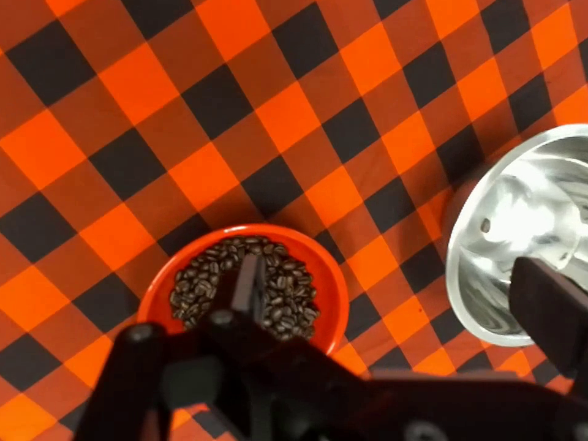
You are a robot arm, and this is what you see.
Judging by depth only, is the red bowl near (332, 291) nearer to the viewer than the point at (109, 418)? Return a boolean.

false

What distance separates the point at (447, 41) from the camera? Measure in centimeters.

around 36.5 centimeters

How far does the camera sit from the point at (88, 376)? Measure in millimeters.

around 376 millimeters

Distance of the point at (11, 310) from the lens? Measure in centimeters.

around 34.0 centimeters

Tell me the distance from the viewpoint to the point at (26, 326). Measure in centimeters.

around 34.7 centimeters

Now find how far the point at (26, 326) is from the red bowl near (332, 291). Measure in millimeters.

around 237 millimeters

